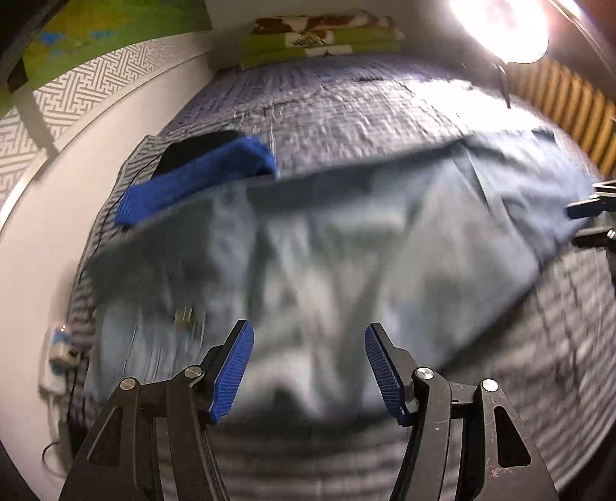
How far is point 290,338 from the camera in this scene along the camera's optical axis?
0.175m

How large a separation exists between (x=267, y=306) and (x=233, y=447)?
124 mm

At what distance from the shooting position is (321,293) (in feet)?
0.656

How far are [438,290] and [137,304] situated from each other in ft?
0.956

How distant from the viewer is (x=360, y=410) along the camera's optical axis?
0.491 feet

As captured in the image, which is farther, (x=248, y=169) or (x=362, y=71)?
(x=362, y=71)

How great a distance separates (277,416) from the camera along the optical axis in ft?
0.477

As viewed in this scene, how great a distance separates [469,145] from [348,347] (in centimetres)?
36.1

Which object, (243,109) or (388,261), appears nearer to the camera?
(388,261)

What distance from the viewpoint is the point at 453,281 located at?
0.190 m

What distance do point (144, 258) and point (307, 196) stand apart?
18.4cm

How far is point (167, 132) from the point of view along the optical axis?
634 millimetres

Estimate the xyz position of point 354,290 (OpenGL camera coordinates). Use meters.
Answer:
(0.041, -0.025, -0.199)

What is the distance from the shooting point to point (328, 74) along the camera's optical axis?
0.646 metres

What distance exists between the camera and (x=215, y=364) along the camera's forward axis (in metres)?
0.076

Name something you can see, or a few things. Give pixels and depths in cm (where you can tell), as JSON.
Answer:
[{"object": "pale denim garment", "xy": [346, 247], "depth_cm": 22.1}, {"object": "folded blue cloth", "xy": [193, 181], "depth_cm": 26.8}, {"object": "striped bed", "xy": [558, 347]}]

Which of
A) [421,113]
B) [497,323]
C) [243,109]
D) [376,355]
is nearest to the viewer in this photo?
[376,355]

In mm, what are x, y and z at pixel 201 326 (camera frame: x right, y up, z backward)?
(-92, -57, -187)
